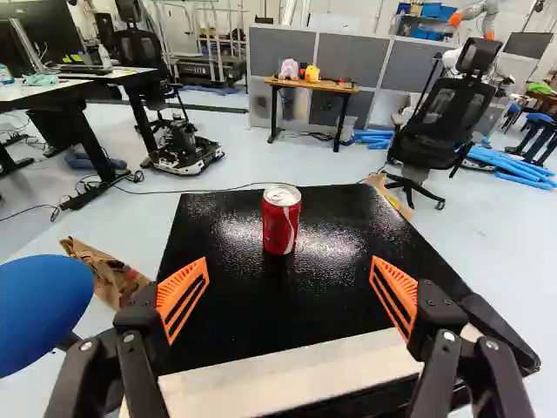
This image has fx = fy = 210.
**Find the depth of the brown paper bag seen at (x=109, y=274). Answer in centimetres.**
Along the camera's viewing axis, the brown paper bag seen at (x=109, y=274) is 89 centimeters out.

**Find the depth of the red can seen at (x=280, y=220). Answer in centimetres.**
Along the camera's viewing axis, the red can seen at (x=280, y=220) is 30 centimeters out.

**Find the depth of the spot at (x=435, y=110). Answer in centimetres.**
Along the camera's viewing axis, the spot at (x=435, y=110) is 143 centimeters out.

